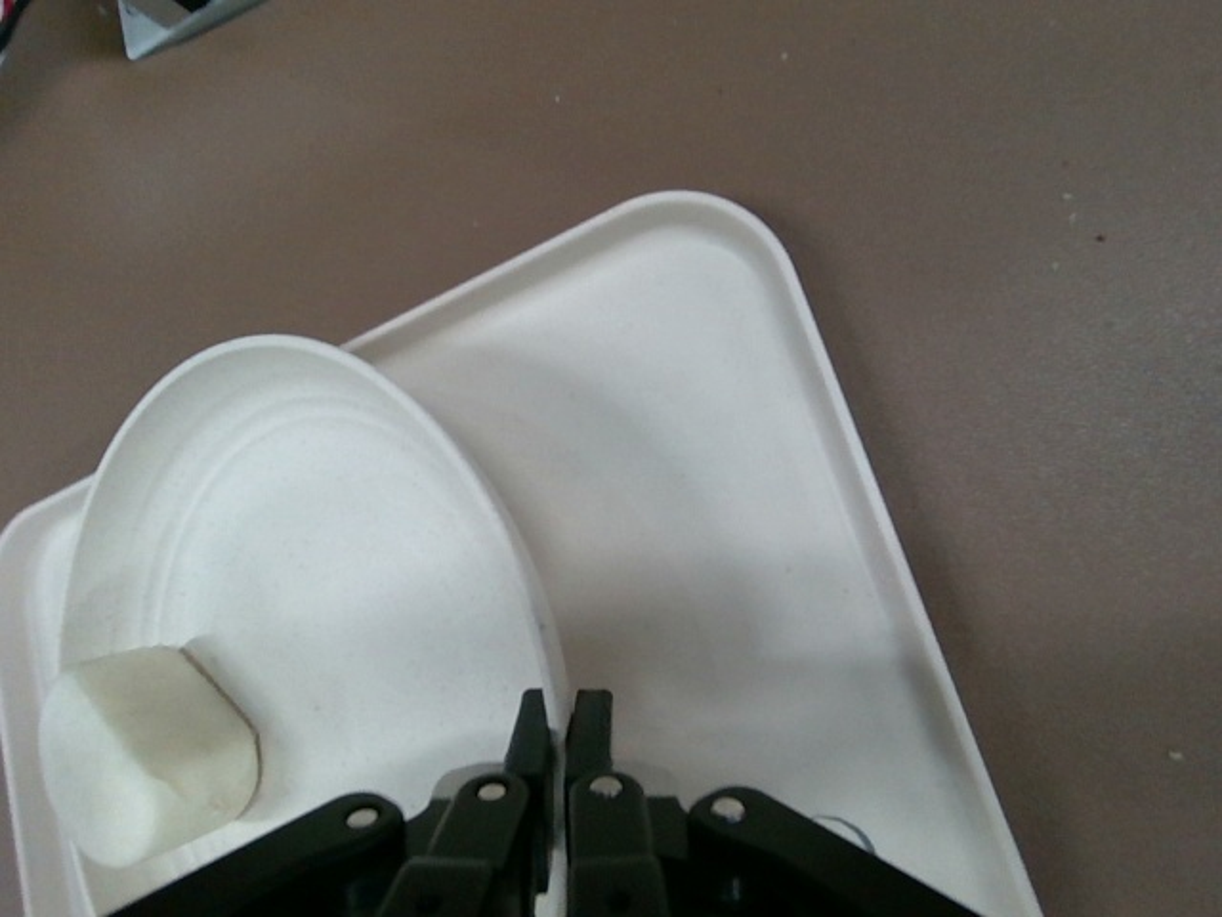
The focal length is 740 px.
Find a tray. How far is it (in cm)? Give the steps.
Location: (634, 381)
Edges: (580, 685), (892, 528)
Span in pixels = √((892 − 580)² + (685 − 528)²) = 349 px
Physical span ≈ 8.9 cm
Depth = focal length × physical span / span in pixels = 740 × 8.9 / 349 = 18.9 cm
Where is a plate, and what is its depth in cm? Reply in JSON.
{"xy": [287, 524], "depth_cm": 21.0}
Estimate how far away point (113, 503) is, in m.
0.220
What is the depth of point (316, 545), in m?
0.207
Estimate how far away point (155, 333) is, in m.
0.264
